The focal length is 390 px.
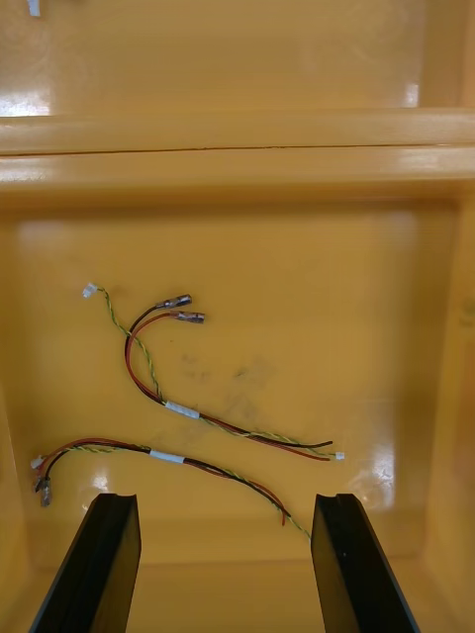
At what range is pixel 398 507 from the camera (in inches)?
11.35

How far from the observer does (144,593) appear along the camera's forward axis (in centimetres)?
27.8

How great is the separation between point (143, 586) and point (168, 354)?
0.579ft

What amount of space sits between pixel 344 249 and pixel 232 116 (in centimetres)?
11.4

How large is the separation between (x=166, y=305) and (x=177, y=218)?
54 millimetres

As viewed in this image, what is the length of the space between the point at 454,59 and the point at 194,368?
9.46 inches

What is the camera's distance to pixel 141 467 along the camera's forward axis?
0.903 feet

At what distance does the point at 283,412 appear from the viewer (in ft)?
0.880

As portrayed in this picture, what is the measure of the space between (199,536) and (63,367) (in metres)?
0.161

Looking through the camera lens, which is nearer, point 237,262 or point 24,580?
point 237,262

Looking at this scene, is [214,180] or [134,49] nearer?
[214,180]

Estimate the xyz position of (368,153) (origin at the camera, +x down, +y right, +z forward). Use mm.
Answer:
(-71, 61, 171)

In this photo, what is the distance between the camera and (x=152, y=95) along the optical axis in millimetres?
221

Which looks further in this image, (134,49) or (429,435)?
(429,435)

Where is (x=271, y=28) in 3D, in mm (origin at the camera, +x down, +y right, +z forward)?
(-161, 24, 215)

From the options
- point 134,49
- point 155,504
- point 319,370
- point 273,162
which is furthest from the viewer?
point 155,504

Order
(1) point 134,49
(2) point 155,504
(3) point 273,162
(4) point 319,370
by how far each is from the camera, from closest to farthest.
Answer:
(3) point 273,162, (1) point 134,49, (4) point 319,370, (2) point 155,504

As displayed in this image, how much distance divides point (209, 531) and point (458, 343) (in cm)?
21.9

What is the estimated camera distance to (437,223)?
0.793 feet

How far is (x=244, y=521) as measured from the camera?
0.944ft

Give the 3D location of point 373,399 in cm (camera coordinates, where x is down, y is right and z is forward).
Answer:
(5.7, 9.9, 26.8)

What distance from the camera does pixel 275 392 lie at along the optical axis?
10.41 inches

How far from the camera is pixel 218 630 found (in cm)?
25.3
